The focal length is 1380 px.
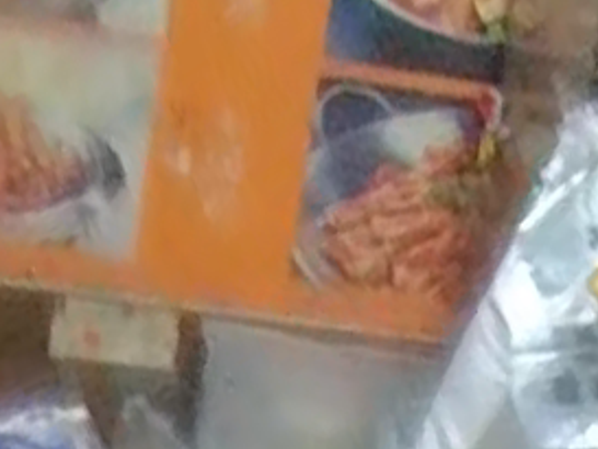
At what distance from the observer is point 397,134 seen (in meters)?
2.043

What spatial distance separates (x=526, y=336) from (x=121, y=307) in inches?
34.48

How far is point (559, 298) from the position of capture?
138.2cm

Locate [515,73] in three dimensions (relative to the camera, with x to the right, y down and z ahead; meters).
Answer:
(0.316, -0.220, 2.009)

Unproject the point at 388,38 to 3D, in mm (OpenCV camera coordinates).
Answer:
(133, -273, 2041)

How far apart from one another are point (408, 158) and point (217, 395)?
1.476 ft

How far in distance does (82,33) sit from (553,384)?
3.546ft

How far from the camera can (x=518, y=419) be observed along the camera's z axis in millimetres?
1403

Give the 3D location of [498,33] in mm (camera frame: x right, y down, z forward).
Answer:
(293, -279, 2028)

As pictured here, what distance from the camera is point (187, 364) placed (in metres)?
2.055

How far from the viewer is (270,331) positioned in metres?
2.079

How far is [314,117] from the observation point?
6.929 ft

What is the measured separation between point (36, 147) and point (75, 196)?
9.8 cm

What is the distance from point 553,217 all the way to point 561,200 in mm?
20

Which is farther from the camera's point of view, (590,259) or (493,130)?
(493,130)

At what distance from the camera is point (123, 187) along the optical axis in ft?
6.902

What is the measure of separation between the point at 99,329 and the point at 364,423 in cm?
42.3

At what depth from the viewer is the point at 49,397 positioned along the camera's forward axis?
6.693 feet

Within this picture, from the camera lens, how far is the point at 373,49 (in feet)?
6.726
